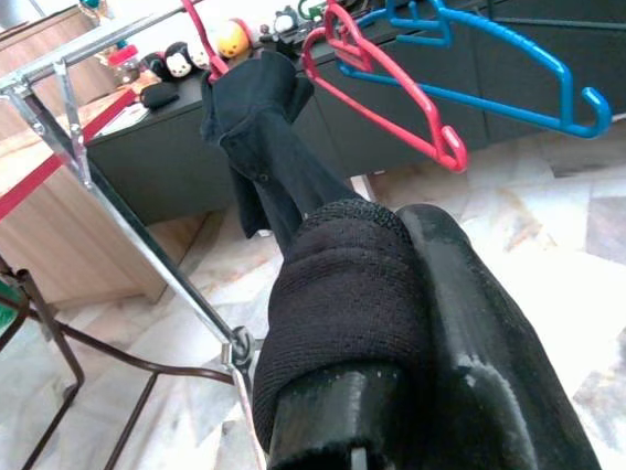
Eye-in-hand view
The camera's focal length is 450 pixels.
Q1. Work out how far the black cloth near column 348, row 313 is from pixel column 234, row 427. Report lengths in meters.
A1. 1.118 m.

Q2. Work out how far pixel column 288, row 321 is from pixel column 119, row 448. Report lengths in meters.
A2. 1.116 m.

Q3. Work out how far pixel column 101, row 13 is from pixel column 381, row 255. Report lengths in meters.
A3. 1.697 m.

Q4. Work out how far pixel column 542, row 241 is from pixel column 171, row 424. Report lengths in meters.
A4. 1.050 m.

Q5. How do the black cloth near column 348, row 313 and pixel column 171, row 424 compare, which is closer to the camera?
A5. The black cloth near column 348, row 313.

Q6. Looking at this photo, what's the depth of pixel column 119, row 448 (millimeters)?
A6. 987 mm.

